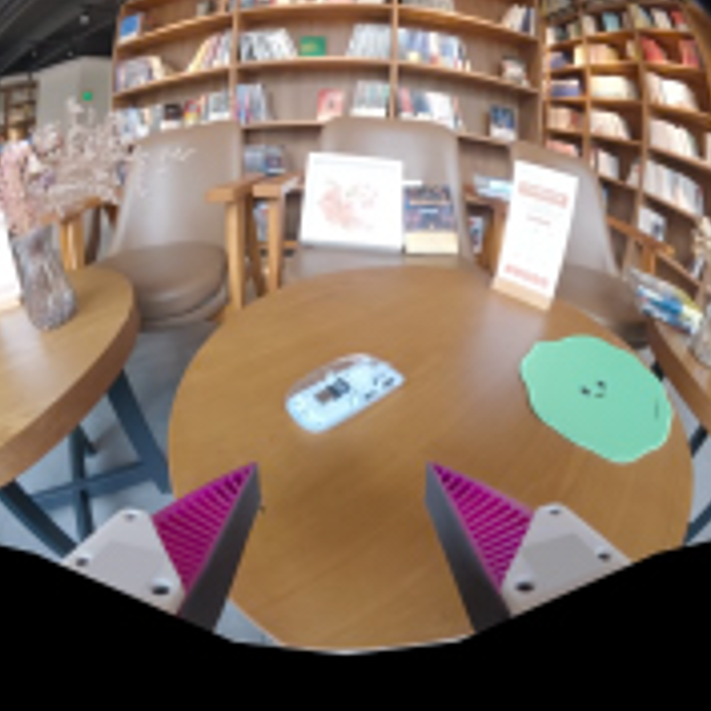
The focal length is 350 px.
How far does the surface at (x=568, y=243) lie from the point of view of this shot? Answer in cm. About 104.8 centimeters from the camera.
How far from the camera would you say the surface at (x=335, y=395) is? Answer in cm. It's roughly 30.4 centimeters from the lens.
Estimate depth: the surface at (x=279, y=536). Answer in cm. Its depth is about 20.8 centimeters.
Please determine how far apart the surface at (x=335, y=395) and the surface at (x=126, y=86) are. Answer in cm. My estimate is 234.4 centimeters.
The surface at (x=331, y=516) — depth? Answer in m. Its depth is about 0.225 meters.
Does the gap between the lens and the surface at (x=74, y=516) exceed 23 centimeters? yes
